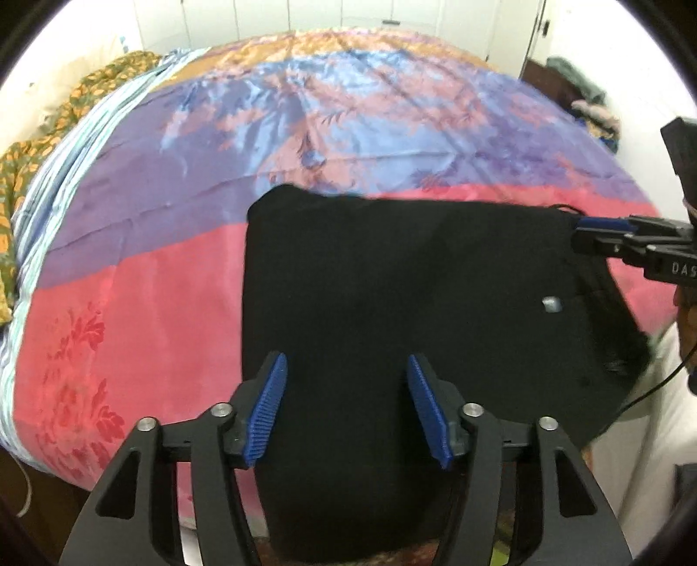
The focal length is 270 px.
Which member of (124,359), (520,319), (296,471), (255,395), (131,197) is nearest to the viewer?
(255,395)

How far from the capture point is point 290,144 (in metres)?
0.294

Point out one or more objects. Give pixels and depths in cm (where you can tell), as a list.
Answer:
- small silver button (551,304)
- shiny bedspread (349,130): 30.9 cm

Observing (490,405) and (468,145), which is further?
(468,145)

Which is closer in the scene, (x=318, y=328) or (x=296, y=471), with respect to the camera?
(x=296, y=471)

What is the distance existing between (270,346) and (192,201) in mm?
207

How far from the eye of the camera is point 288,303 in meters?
0.154

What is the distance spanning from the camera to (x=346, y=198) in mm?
194

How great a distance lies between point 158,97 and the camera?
437 mm

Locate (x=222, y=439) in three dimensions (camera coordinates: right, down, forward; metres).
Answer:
(-0.034, 0.042, 0.060)

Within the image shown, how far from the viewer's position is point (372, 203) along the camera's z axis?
7.36 inches

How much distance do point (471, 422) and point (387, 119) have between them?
38.5cm

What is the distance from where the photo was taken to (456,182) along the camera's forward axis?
10.27 inches

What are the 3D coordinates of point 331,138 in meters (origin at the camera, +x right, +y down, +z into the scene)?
(-0.016, -0.186, 0.300)

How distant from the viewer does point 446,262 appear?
15.6cm

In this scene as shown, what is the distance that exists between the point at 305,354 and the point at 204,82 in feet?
2.333

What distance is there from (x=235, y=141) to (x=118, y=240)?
0.199m

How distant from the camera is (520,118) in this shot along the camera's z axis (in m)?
0.378
